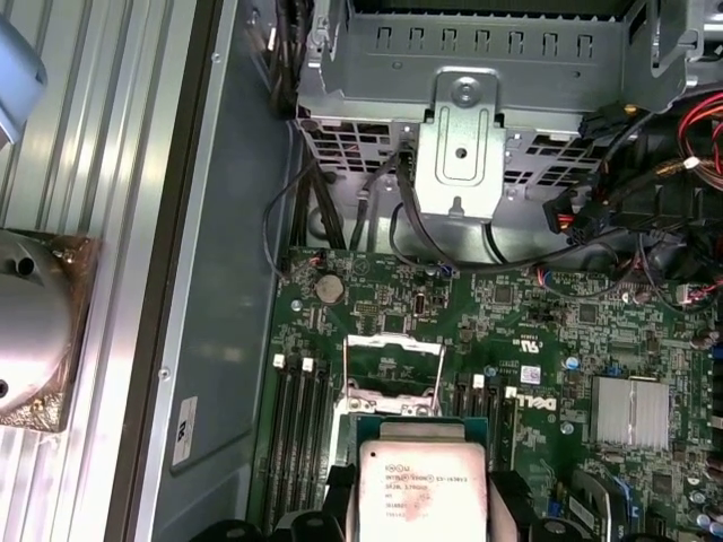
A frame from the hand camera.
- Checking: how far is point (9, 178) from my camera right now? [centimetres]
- 37.9 centimetres or so.
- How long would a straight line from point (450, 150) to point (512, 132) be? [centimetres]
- Around 3.8 centimetres.
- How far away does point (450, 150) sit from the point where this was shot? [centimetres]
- That's 24.6 centimetres.
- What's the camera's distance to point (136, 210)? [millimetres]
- 366 millimetres from the camera.
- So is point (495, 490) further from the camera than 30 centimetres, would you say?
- No.
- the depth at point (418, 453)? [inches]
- The depth is 5.4 inches.
